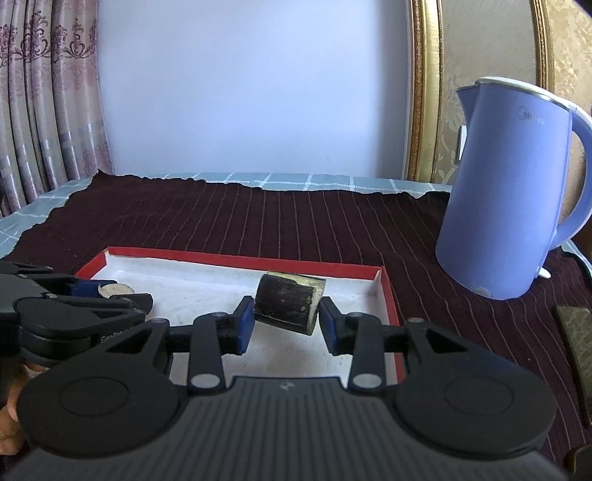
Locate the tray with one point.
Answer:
(237,255)

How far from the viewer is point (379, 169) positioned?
2.491 ft

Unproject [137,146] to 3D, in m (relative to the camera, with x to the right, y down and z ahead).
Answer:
(-0.616, -0.367, 0.969)

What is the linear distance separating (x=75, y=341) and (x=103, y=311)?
0.030 metres

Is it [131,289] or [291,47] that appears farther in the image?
[291,47]

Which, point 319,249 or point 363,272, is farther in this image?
point 319,249

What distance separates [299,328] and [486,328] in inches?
7.91

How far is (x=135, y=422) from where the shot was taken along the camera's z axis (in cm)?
3.9

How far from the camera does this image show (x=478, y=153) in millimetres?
222

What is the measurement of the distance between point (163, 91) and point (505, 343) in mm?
1101

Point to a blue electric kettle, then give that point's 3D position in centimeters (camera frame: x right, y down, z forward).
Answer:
(511,192), at (21.6, -4.1, 19.9)

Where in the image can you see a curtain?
(44, 111)

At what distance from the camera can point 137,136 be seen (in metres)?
0.945

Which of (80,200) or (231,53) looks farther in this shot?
(231,53)

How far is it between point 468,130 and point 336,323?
0.278 meters

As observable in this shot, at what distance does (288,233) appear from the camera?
372 mm

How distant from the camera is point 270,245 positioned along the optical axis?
346 mm

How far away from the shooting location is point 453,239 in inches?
10.85

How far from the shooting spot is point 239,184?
519mm

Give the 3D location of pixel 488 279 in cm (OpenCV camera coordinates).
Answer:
(21.6, 4.7, 23.5)
